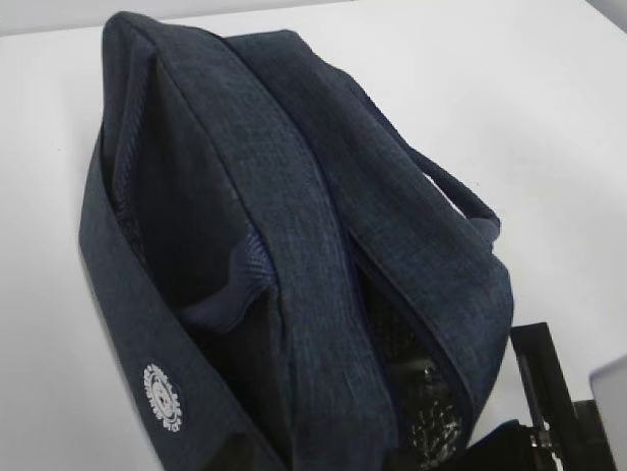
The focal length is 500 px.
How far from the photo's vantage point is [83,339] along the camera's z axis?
0.962 feet

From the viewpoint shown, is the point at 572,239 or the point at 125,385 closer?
the point at 125,385

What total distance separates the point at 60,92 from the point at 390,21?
1.284 ft

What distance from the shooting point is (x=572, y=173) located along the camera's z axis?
0.483 metres

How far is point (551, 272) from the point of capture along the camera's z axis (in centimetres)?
39.5

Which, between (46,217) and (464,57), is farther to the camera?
(464,57)

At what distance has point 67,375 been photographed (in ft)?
0.914

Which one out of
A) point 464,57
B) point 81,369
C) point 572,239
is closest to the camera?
point 81,369

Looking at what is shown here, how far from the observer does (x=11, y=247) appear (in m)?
0.320

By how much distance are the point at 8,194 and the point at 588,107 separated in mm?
578

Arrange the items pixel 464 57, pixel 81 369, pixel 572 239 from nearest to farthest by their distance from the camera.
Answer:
pixel 81 369 → pixel 572 239 → pixel 464 57

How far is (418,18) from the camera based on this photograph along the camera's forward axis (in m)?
0.631

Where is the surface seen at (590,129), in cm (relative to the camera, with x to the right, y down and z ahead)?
(29.7, -11.3, 53.9)

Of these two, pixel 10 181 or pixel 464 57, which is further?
pixel 464 57

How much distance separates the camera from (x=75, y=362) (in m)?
0.284

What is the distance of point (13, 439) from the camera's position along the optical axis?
254 mm

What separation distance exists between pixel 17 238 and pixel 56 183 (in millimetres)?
53

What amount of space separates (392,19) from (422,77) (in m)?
0.120

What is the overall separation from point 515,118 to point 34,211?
455 millimetres

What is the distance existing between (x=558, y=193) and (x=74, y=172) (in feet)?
1.341

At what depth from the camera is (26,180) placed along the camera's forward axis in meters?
0.356

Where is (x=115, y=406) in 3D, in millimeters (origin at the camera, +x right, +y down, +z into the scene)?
(-107, 92, 275)

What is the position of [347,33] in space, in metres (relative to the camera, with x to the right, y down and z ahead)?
(0.039, -0.235, 0.578)
